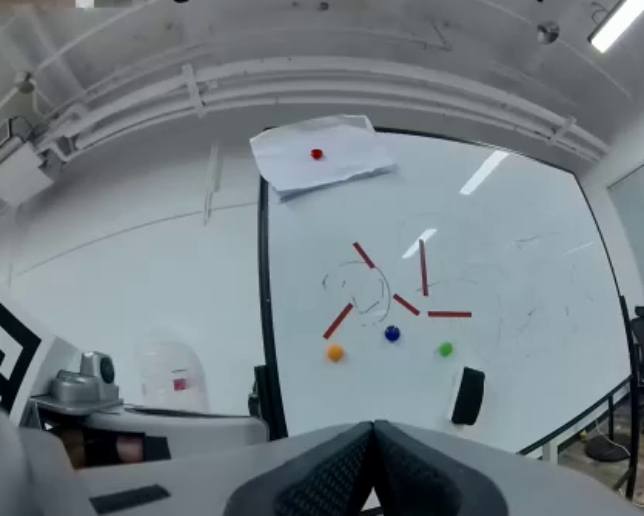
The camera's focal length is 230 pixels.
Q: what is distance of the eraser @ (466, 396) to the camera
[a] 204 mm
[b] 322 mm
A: b
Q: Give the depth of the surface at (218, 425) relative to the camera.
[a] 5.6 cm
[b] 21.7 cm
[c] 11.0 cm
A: c
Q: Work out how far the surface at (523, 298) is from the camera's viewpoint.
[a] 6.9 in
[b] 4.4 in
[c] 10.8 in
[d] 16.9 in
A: d
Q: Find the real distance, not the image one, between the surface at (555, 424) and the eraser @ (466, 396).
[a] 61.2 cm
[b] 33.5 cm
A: b
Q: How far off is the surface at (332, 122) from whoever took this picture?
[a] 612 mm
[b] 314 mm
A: a
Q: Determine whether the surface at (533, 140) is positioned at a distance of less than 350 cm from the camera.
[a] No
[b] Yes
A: b
